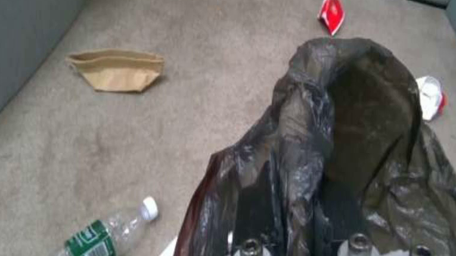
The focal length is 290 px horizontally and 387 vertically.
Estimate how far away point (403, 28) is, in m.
1.173
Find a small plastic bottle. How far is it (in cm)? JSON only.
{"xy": [90, 251], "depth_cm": 46.1}
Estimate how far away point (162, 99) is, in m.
0.741
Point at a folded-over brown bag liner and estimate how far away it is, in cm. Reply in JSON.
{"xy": [110, 69], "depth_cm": 72.9}
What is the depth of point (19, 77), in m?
0.660
